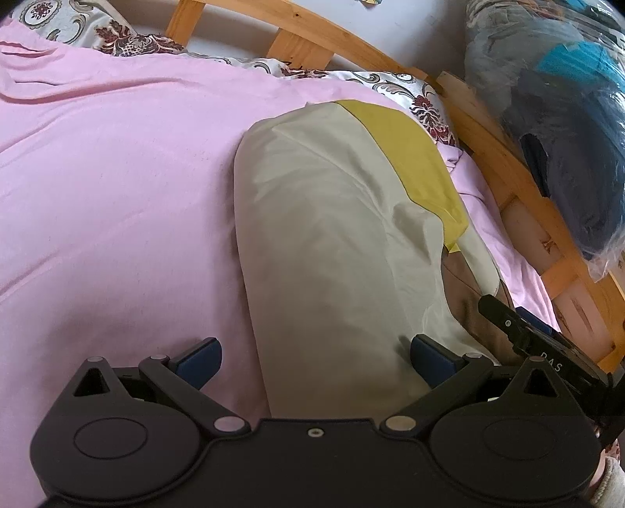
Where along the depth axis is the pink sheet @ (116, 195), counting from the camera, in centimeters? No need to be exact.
Approximately 18 centimeters
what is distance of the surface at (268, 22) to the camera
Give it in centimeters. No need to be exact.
Approximately 37 centimeters
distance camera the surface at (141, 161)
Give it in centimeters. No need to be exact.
Approximately 21 centimeters
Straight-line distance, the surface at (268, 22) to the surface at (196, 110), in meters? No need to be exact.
Approximately 0.28 meters
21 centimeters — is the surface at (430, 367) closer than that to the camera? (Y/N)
Y
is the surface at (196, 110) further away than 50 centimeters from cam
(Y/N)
N
